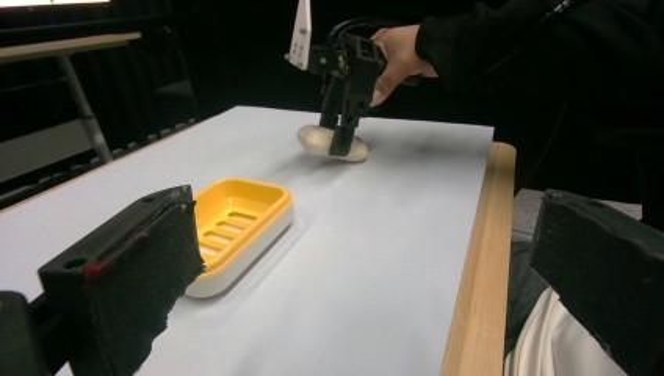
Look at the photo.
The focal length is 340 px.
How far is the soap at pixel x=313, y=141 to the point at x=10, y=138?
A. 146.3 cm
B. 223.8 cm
B
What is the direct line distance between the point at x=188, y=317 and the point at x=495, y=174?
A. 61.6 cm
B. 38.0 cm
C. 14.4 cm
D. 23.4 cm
B
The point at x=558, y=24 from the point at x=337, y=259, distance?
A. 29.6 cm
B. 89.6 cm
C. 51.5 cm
A
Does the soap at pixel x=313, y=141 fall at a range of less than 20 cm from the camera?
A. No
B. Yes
A
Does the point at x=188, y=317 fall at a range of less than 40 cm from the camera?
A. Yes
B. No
A
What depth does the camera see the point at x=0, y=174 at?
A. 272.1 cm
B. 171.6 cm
B
